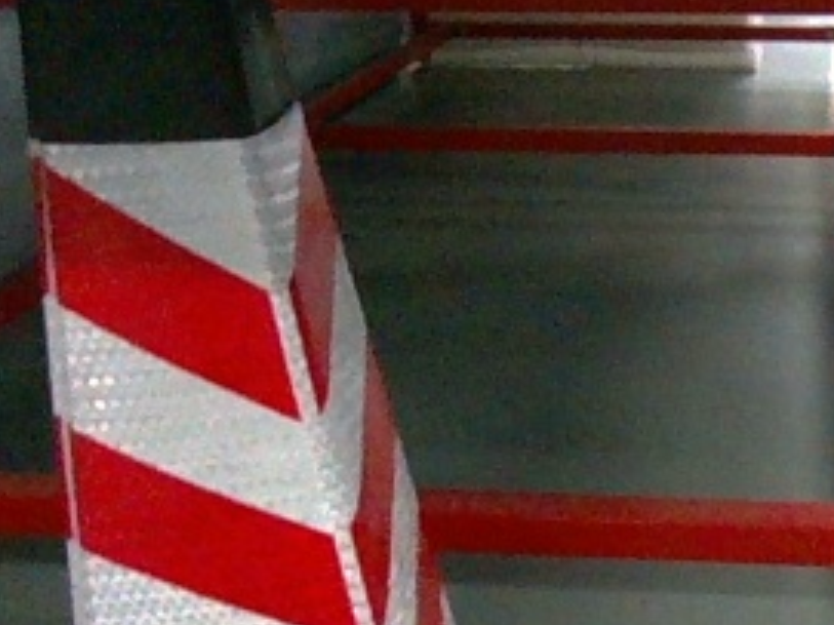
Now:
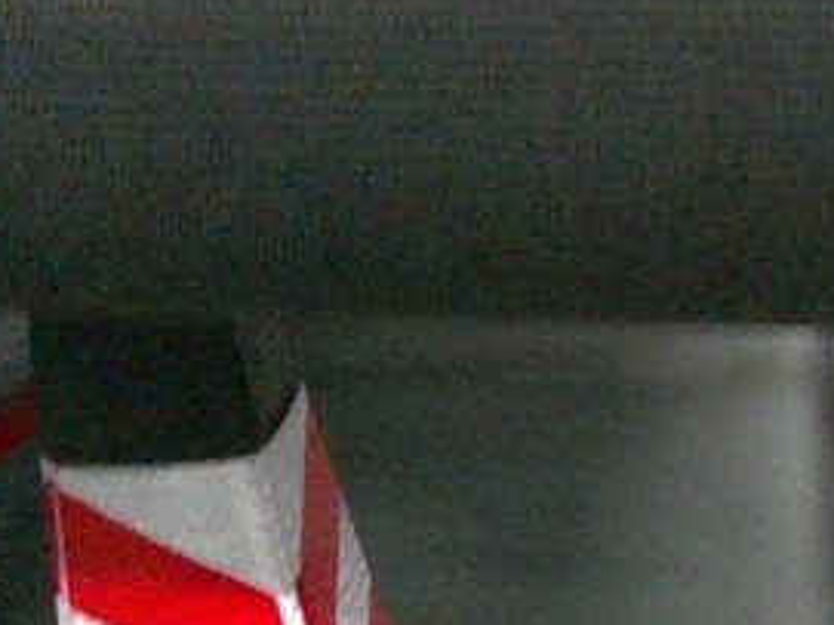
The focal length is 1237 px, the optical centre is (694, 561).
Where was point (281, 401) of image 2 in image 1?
[277, 104]
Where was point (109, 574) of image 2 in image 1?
[97, 264]
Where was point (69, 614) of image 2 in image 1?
[58, 311]
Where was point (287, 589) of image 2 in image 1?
[280, 286]
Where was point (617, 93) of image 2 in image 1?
out of view
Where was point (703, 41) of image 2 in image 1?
out of view
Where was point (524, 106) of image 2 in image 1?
out of view
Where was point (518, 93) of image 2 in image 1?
out of view
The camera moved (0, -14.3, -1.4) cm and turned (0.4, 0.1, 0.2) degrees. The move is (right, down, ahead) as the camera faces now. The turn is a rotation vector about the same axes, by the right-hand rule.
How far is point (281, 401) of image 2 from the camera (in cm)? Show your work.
In image 1: (277, 104)
Lens distortion: small
Corrected for the turn = (277, 104) rotated by (-0.4, -0.1, -0.2) degrees = (274, 115)
Parallax in y = 115 - 401 = -286 px
Pixels from centre = 115 - 561 = -446 px
Depth = (focal length * move down - pixels from centre * move ahead) / parallax = (1237 * (-14.3) - (-446) * (-1.4)) / (-286) = (-17689.1 - 624.4) / (-286) = -18313.5 / (-286) = 64.0 cm
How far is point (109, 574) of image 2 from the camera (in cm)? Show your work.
In image 1: (97, 264)
Lens distortion: small
Corrected for the turn = (97, 264) rotated by (-0.4, -0.1, -0.2) degrees = (94, 275)
Parallax in y = 275 - 574 = -299 px
Pixels from centre = 275 - 561 = -286 px
Depth = (focal length * move down - pixels from centre * move ahead) / parallax = (1237 * (-14.3) - (-286) * (-1.4)) / (-299) = (-17689.1 - 400.4) / (-299) = -18089.5 / (-299) = 60.5 cm
